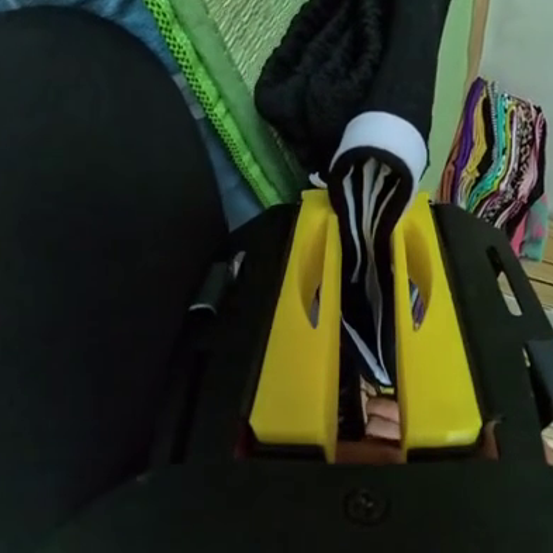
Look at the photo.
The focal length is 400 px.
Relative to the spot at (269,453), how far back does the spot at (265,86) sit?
Approx. 11.1 cm.
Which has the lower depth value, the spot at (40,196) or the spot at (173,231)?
The spot at (40,196).
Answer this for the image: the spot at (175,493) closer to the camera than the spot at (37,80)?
Yes.
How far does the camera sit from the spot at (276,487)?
Approx. 5.6 cm.
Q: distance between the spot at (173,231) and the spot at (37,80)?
Approx. 6.8 cm.
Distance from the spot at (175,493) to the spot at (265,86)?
Approx. 17.6 cm.
